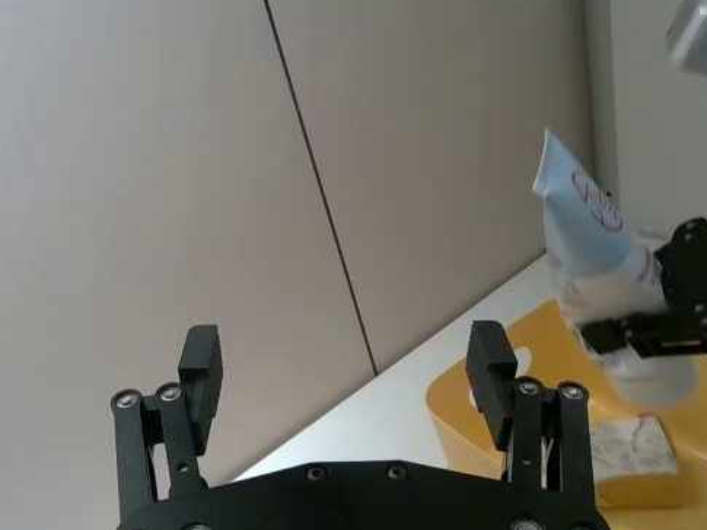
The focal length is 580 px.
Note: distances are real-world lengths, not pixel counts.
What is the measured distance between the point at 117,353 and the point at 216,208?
0.503 feet

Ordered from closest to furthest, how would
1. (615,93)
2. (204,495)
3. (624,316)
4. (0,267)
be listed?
1. (204,495)
2. (624,316)
3. (0,267)
4. (615,93)

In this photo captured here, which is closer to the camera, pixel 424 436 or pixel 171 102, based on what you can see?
pixel 171 102

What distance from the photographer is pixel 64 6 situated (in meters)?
0.398

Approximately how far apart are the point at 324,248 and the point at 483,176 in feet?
0.800

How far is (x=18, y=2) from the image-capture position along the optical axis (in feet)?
1.246

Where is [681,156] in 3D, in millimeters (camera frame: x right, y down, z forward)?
(410, -136, 734)

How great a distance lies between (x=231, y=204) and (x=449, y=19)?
313 millimetres

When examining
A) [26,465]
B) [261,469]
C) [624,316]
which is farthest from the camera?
[261,469]

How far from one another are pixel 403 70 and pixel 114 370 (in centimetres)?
40.8

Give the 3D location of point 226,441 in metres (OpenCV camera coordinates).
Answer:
(-0.132, 0.184, 0.586)

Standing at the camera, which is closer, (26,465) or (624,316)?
(624,316)

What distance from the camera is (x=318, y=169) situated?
57.3 centimetres

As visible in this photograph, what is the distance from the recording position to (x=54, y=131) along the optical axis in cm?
41.4

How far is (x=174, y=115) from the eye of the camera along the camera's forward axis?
1.533ft

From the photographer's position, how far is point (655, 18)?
0.674m

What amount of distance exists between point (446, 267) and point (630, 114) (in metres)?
0.313

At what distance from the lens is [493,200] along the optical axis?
2.452ft

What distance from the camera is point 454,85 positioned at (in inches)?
25.54

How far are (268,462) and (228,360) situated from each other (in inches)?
5.01

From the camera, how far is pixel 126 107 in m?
0.442

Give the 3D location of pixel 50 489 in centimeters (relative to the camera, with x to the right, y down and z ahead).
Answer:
(-26.1, 19.4, 47.5)

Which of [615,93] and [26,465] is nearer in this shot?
[26,465]
